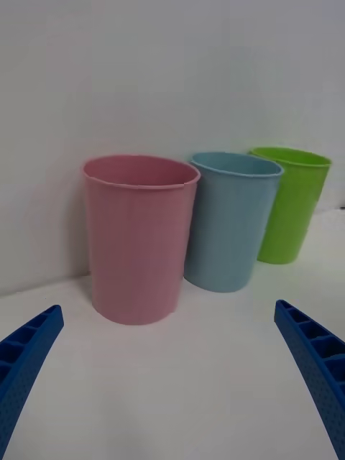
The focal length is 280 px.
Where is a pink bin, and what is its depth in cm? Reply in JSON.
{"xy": [138, 223], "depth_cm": 35.4}
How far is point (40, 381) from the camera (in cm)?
34.3
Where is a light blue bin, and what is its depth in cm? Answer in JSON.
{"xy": [233, 205], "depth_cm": 44.5}
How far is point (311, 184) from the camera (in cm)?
54.8
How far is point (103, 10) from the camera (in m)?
0.372
